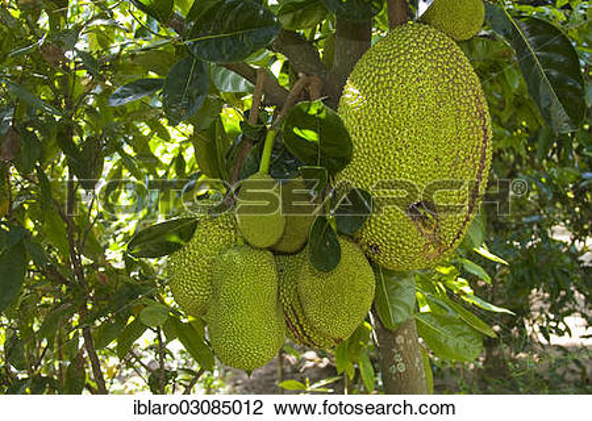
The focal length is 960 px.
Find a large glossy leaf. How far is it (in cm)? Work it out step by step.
Position in the image: (545, 67)
Edge pixels: (487, 3), (579, 124)
Size in pixels = √((579 - 487)² + (124 - 3)²) = 152 px
Real size ≈ 23.1 cm
Distance from the camera = focal length × real size / size in pixels = 960 × 23.1 / 152 = 145.9 cm
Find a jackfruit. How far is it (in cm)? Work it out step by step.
Position in the image: (416, 145)
Edge pixels: (416, 24), (416, 269)
Size in pixels = 269 - 24 = 245 px
Real size ≈ 36.4 cm
Distance from the camera = focal length × real size / size in pixels = 960 × 36.4 / 245 = 142.6 cm
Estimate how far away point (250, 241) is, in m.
1.546
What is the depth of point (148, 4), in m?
1.470
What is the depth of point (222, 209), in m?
1.614
